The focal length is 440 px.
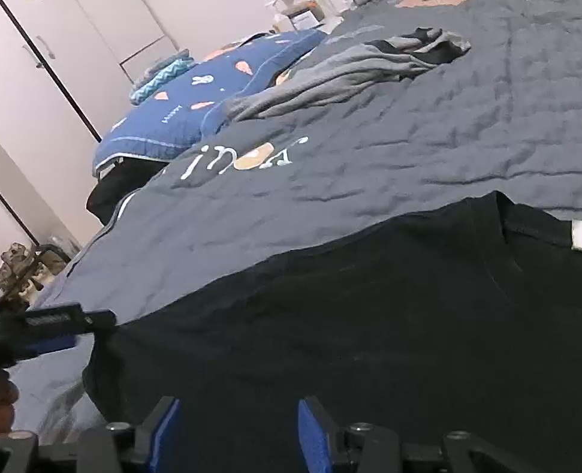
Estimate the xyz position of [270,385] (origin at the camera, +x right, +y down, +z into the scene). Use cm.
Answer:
(-1.3, 9.9, 28.5)

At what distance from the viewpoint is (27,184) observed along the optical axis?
171.5 centimetres

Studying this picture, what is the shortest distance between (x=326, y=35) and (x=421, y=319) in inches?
48.09

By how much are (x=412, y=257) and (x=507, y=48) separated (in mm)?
510

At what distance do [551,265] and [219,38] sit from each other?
225.6 centimetres

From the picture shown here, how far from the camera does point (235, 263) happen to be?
0.45 metres

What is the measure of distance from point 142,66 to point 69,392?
2141 mm

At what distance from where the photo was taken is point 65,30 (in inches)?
70.25

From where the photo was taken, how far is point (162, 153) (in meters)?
0.95

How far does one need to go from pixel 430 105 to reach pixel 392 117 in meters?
0.05

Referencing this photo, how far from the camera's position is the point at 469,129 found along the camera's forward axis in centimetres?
46.8

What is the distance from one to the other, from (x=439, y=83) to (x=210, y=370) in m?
0.50

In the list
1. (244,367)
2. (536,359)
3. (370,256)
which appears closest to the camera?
(536,359)

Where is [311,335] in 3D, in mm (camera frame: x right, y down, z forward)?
(15, 68, 304)

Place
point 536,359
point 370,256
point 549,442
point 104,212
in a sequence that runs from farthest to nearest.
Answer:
point 104,212 > point 370,256 > point 536,359 > point 549,442

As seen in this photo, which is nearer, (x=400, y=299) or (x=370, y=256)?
(x=400, y=299)

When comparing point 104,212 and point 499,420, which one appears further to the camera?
point 104,212

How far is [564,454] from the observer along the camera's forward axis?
0.579ft

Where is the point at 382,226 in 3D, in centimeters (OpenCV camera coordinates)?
(7.5, -0.9, 36.4)

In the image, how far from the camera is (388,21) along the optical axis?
1073 millimetres

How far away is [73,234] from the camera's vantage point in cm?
187.0

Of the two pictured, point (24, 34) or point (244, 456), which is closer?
point (244, 456)

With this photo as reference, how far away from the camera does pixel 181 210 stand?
0.62 m
